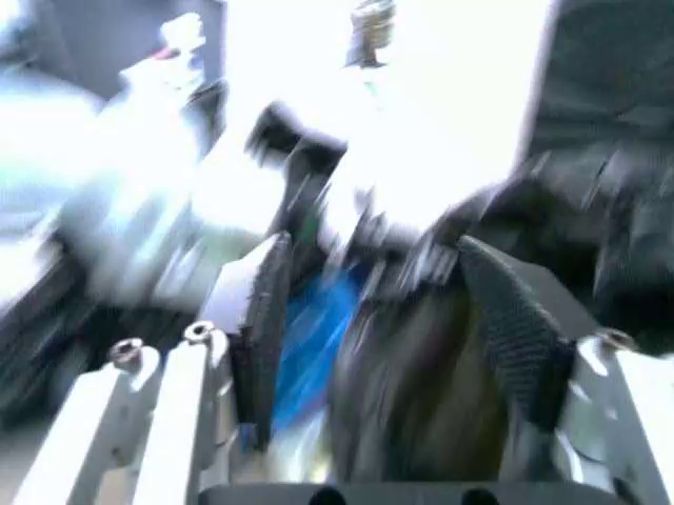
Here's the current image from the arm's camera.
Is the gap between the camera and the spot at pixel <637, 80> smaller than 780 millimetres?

Yes

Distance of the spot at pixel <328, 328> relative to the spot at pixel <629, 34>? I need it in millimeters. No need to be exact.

531 millimetres

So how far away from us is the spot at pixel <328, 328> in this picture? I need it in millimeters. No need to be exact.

674 millimetres

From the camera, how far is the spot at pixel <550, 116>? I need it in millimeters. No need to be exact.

383 millimetres

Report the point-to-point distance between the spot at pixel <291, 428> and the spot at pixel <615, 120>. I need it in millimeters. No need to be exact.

559 millimetres

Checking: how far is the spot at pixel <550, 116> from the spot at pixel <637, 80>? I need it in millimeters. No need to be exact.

75 millimetres

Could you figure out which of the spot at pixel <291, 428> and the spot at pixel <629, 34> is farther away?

The spot at pixel <291, 428>

